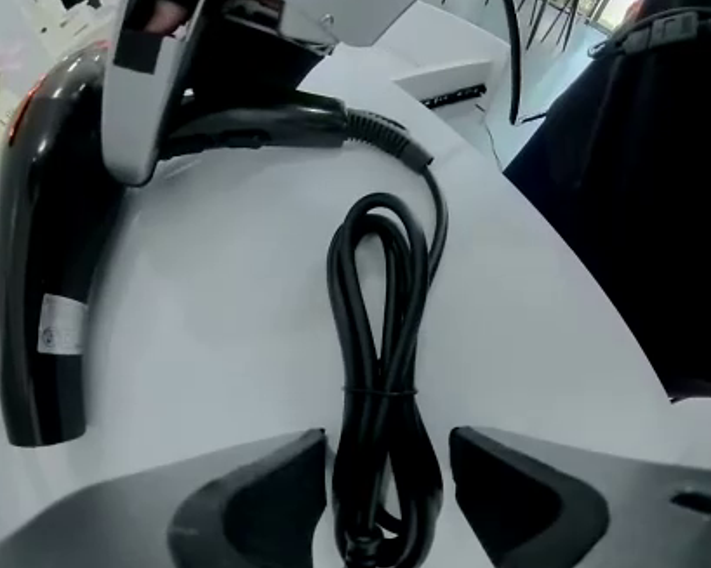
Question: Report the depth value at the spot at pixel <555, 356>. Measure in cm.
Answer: About 11.5 cm.

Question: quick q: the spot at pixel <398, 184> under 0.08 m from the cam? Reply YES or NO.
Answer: NO

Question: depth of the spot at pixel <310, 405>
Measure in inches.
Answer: I'd estimate 4.2 in.

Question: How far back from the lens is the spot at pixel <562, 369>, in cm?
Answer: 11.2 cm.

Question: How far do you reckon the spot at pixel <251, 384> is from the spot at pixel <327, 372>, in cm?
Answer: Estimated: 3.6 cm.

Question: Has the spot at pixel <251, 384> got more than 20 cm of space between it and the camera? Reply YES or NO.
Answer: NO

